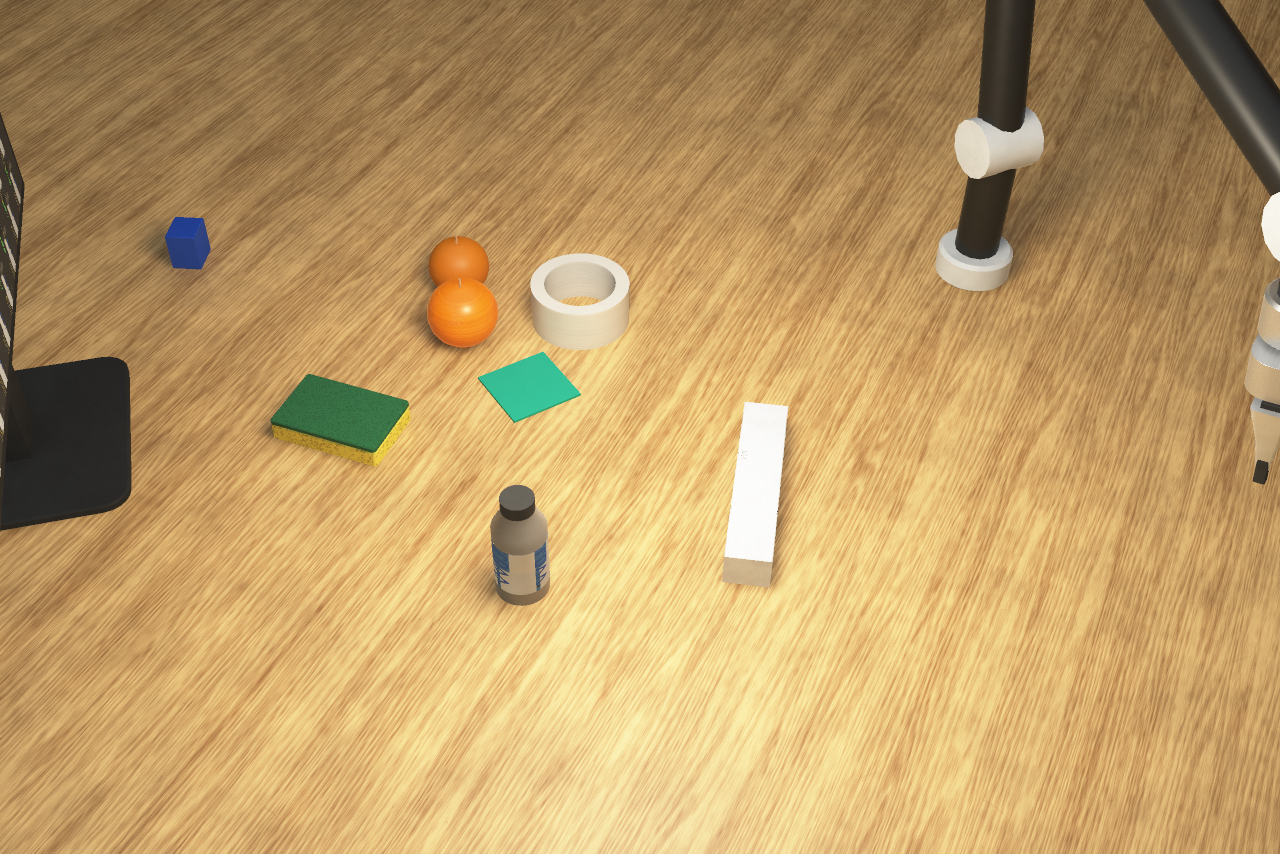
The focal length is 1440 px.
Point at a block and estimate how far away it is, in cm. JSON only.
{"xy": [188, 243], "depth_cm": 158.8}
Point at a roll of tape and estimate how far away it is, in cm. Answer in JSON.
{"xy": [578, 283], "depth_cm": 157.4}
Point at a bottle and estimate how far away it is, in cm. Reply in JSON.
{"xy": [520, 548], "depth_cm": 121.9}
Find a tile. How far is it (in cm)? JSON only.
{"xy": [529, 386], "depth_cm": 147.5}
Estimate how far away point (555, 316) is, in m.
1.497
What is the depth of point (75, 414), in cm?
142.7
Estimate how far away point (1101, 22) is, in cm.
204.8
